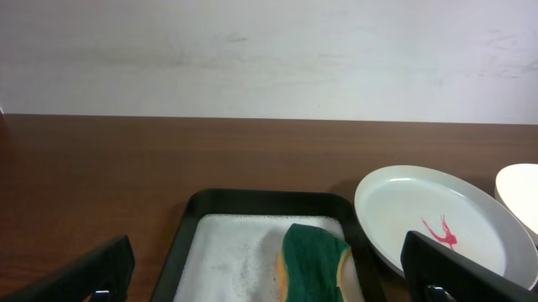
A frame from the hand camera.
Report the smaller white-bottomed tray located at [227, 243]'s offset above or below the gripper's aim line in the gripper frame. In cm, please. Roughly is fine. down 16
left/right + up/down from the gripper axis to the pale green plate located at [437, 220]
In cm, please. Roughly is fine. right 21, then down 15
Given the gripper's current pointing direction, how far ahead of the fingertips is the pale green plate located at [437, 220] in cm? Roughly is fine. 20
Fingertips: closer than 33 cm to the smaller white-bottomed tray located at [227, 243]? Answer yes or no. Yes
